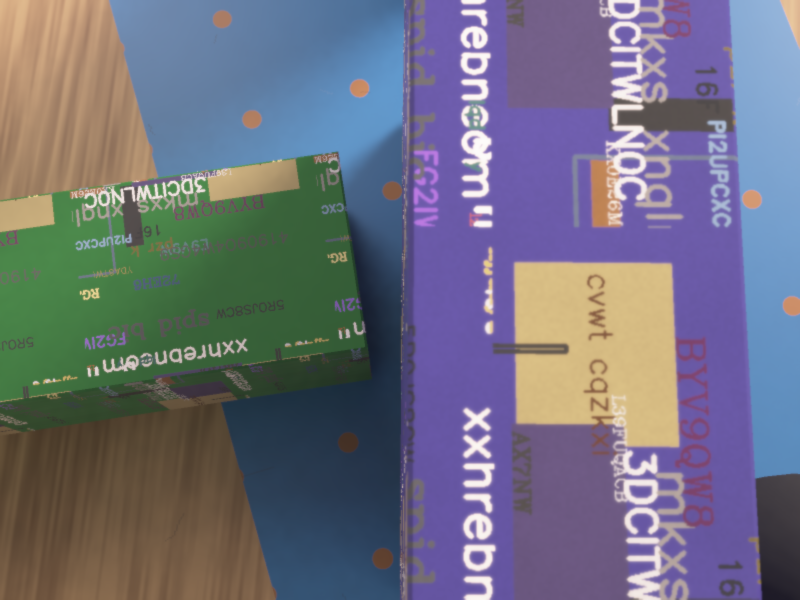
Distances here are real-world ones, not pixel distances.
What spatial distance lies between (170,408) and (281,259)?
94mm

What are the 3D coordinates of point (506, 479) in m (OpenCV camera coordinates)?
(0.016, 0.026, 0.176)

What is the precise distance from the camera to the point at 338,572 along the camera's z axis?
0.46 m

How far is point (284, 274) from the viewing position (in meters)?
0.41

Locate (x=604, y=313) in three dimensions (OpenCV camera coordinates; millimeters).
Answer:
(31, 2, 181)

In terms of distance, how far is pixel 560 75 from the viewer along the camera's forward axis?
18.9cm

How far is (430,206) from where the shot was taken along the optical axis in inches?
7.27

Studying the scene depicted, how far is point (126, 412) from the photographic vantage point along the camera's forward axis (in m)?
0.46

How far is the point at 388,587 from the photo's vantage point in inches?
18.04

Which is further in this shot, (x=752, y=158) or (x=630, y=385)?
(x=752, y=158)

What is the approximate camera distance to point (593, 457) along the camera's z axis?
17.7 centimetres

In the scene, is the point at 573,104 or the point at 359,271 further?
the point at 359,271

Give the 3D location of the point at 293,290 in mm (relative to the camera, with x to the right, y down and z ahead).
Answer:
(-36, -3, 407)

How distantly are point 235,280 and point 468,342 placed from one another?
23.7 centimetres

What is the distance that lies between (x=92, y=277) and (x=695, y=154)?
0.877 feet

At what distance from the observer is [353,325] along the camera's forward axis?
15.93 inches

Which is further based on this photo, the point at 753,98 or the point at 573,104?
the point at 753,98

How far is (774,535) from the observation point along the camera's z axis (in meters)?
0.26

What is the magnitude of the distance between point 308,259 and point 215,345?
4.3 cm

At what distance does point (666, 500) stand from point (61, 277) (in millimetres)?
280

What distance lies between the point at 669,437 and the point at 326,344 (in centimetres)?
23.5
